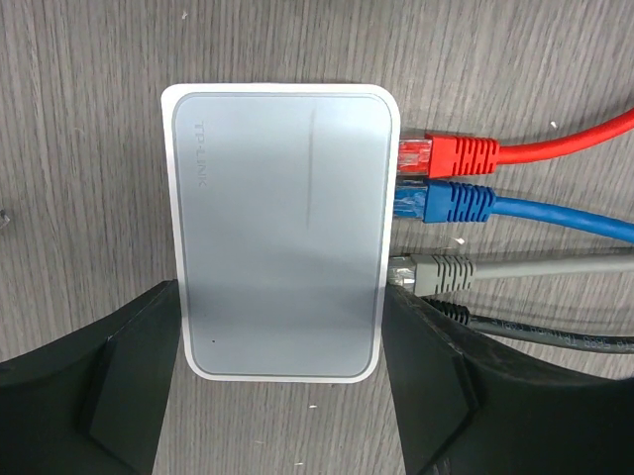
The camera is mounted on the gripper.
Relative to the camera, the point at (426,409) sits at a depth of 97 mm.
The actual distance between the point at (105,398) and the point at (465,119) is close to 134 mm.
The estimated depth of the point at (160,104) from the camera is 141 mm.
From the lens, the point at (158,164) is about 148 mm away.
